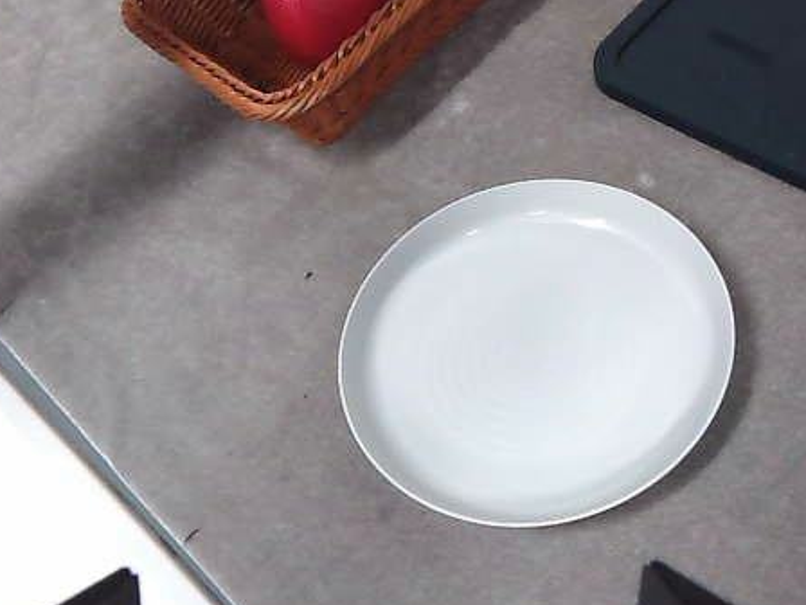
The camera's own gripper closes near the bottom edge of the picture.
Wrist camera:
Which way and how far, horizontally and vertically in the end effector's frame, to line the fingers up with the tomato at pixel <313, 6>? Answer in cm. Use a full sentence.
To center the tomato at pixel <313, 6> on the tool axis, the gripper moves 4.5 cm left and 11.2 cm up.
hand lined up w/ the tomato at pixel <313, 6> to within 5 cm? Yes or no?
No
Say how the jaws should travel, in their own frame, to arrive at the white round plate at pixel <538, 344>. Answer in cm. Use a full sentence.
Using the gripper's own axes, the move from the fingertips to the white round plate at pixel <538, 344> is 7.2 cm right, 4.8 cm down and 27.3 cm forward.
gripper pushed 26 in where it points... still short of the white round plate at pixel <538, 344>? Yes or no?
No
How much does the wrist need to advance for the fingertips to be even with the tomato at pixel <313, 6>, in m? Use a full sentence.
Counting only the direction the gripper points, the tomato at pixel <313, 6> is ahead of the jaw tips by 0.425 m.
